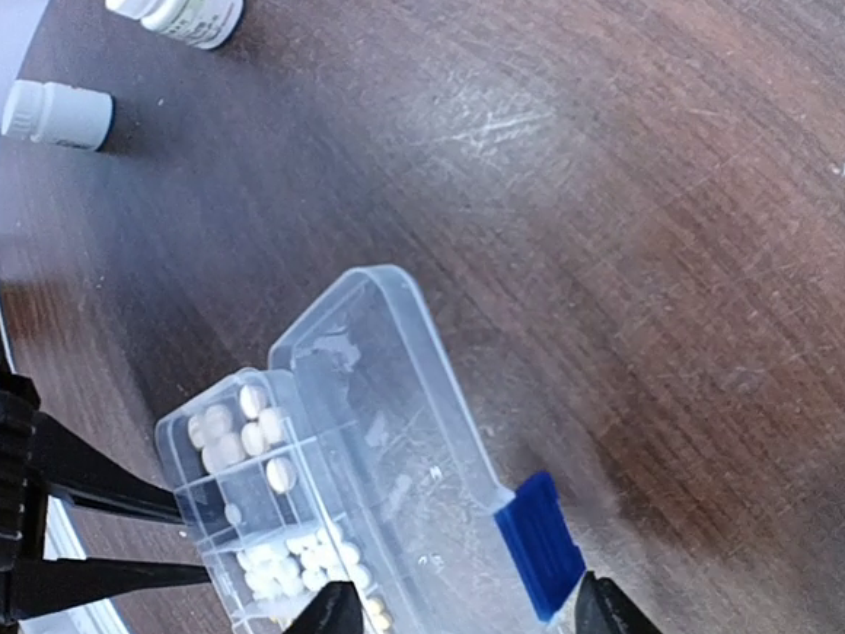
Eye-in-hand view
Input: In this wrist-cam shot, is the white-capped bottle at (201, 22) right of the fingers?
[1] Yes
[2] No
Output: 2
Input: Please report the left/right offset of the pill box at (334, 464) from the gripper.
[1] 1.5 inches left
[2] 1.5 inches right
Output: 1
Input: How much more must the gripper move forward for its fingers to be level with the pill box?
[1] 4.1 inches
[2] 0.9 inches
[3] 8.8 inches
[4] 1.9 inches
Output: 4
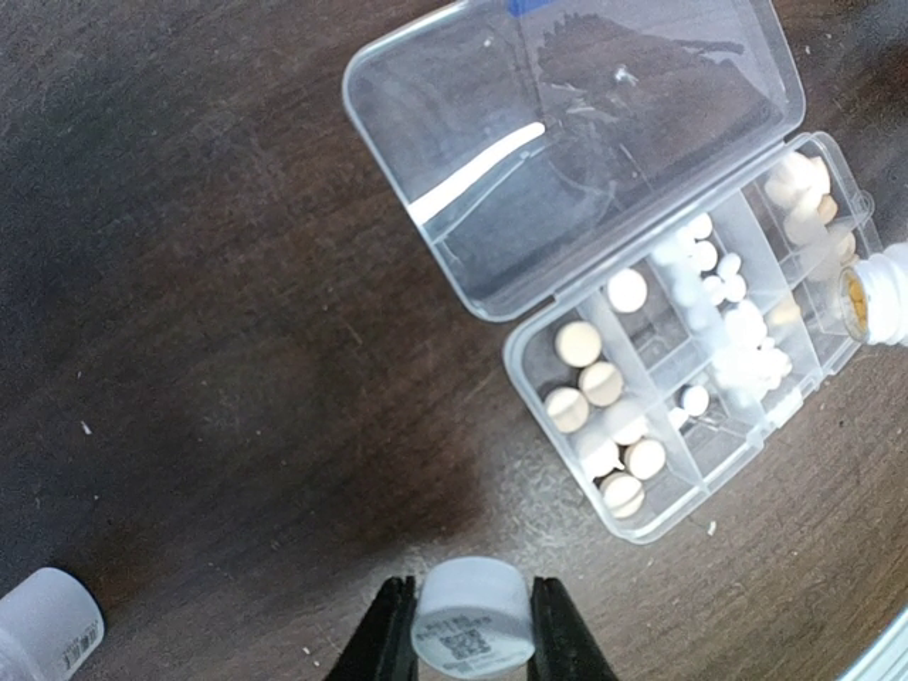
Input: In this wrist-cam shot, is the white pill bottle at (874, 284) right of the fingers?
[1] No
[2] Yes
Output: 2
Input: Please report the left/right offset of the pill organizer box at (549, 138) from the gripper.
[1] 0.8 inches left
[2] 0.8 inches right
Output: 2
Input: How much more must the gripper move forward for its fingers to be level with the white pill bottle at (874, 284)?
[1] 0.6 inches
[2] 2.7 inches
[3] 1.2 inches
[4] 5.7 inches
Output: 3
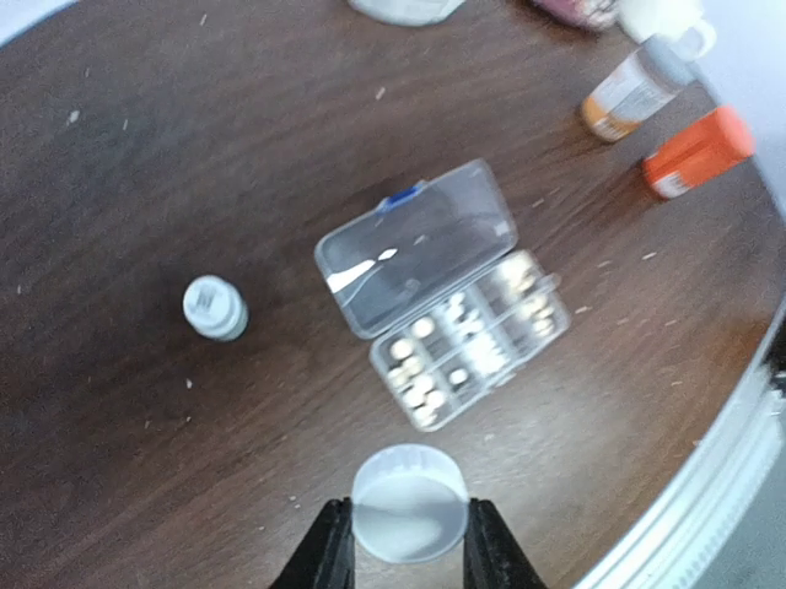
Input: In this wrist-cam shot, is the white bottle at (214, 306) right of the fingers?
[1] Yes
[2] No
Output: 2
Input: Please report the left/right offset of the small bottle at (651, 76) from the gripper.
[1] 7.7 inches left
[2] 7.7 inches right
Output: 2
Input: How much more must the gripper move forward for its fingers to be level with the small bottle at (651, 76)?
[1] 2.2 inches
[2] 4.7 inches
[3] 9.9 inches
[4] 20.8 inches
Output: 3
